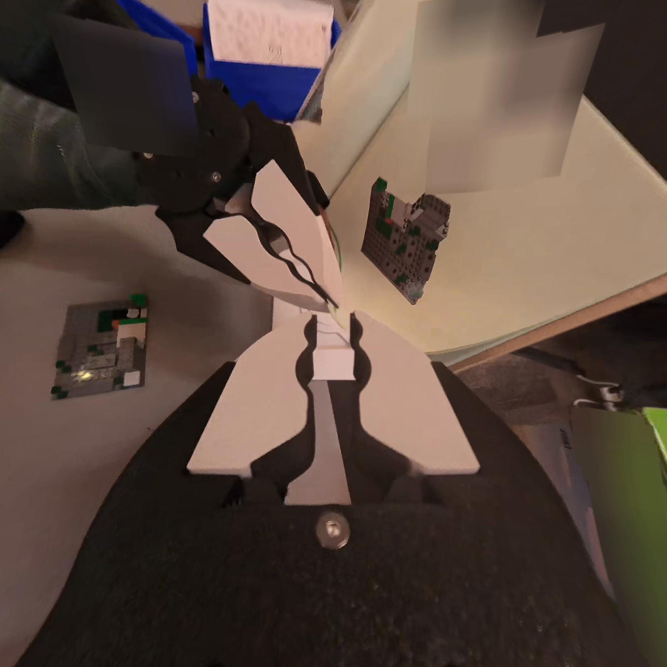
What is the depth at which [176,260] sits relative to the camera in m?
0.44

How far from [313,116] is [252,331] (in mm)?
269

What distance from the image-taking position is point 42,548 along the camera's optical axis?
0.916 feet

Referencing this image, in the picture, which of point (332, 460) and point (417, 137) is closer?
point (417, 137)

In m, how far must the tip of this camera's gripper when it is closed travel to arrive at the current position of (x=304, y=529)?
0.10

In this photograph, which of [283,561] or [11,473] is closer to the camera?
[283,561]

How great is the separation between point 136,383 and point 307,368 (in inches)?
13.59

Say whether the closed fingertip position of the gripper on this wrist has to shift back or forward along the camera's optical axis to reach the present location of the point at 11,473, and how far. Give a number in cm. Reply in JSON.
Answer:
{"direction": "forward", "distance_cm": 15.5}

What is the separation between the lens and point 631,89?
0.11m

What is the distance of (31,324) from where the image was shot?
0.36m

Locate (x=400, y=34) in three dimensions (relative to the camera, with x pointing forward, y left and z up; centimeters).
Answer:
(18.1, -4.3, 19.3)

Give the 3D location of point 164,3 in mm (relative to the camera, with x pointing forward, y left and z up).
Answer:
(691, 416, 815)

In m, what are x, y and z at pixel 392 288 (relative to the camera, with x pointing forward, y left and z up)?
(0.210, -0.044, 0.034)

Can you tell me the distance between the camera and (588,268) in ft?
0.40

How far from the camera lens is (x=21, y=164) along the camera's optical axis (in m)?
0.22

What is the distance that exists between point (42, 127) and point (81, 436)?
0.30 meters

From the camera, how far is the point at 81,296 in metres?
0.39

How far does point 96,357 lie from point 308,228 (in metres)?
0.36

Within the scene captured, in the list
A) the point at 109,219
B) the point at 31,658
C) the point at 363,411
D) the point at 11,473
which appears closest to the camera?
the point at 31,658

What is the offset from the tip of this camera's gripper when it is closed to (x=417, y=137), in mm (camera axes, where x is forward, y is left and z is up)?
(49, -58, 127)

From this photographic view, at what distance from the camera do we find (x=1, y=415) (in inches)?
12.58

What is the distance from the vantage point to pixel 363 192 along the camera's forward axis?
0.24 m

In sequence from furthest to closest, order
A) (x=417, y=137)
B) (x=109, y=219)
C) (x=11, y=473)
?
(x=109, y=219), (x=11, y=473), (x=417, y=137)

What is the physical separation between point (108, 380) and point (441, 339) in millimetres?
394

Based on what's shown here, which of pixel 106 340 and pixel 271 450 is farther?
pixel 106 340

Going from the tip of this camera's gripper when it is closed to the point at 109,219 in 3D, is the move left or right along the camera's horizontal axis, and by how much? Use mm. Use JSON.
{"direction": "left", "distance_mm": 359}

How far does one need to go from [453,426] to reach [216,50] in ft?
2.76
